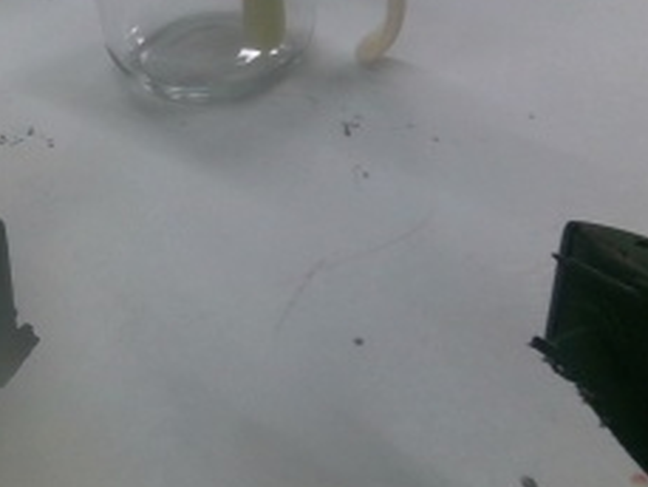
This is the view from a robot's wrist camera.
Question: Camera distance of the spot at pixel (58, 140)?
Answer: Its depth is about 21.1 centimeters.

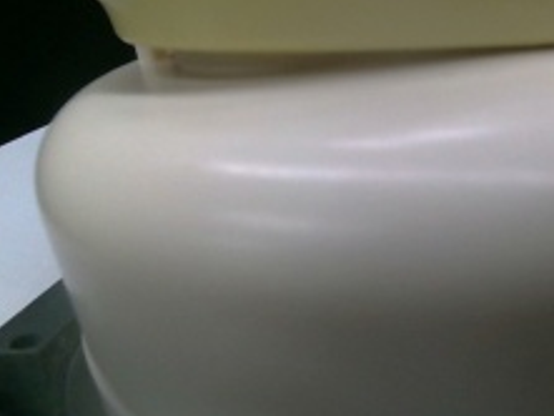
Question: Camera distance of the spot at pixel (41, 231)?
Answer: Its depth is about 31.1 centimeters.

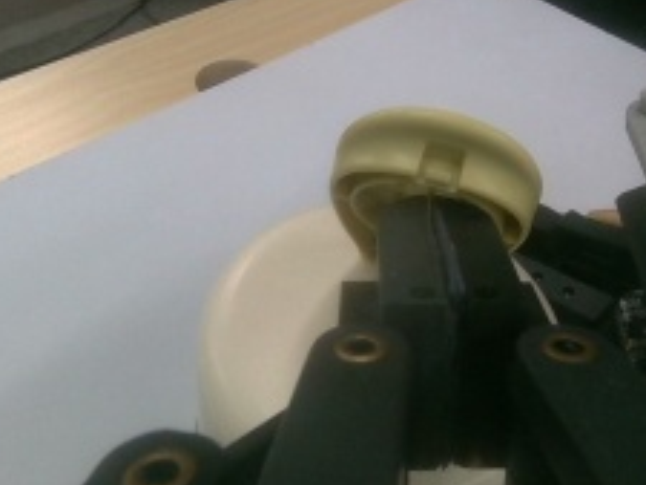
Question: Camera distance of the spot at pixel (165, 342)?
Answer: Its depth is about 25.3 centimeters.

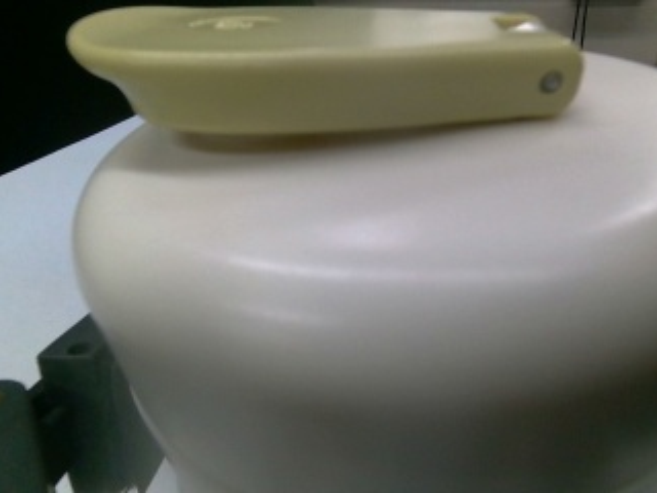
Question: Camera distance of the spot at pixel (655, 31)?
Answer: Its depth is about 103.6 centimeters.

